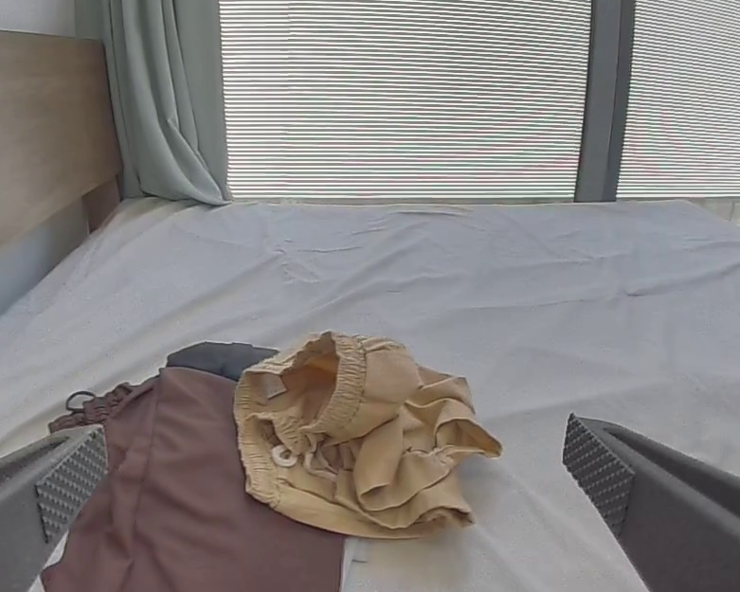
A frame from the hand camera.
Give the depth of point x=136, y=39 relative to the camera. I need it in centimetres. 108.0
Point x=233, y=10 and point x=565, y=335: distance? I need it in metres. 1.233
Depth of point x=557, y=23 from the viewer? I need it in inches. 57.8
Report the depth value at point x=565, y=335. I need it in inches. 31.8
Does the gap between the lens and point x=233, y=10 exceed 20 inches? Yes
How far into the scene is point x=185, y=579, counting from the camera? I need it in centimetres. 35.7
